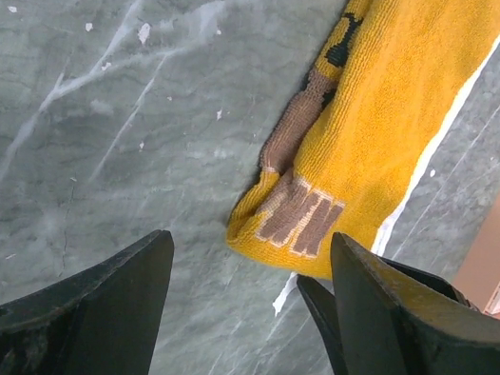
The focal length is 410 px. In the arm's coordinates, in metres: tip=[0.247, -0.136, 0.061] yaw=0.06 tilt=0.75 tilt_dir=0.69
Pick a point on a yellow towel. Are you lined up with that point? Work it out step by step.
Yellow towel: at (432, 9)
Where the gripper would land if lowered straight down: (179, 179)
Offset right in the image ≈ 0.146 m
Offset up in the image ≈ 0.069 m
Image right, in the arm's axes = (cos(yaw), sin(yaw)) = (cos(0.06), sin(0.06)) = (0.998, 0.060)
Image up, in the arm's axes = (-sin(yaw), cos(yaw)) = (-0.060, 0.998)
Move = offset right · image right + offset up · image up = 0.146 · (0.998, 0.060) + 0.069 · (-0.060, 0.998) = (0.142, 0.078) m
Target = tip + move = (0.247, -0.136) + (0.142, 0.078) = (0.389, -0.058) m
Distance to move = √(0.142² + 0.078²) = 0.162 m
Lined up (within 0.02 m)? 0.162 ≥ 0.02, so no
